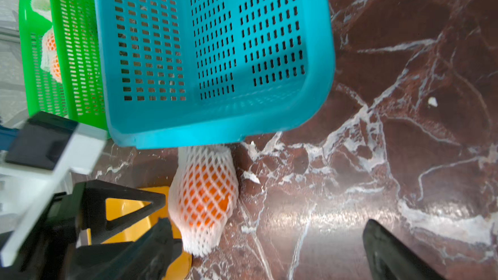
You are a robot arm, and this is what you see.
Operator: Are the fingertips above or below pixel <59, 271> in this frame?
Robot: above
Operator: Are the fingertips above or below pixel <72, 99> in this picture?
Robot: below
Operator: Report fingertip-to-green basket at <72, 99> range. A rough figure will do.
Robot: 0.40 meters
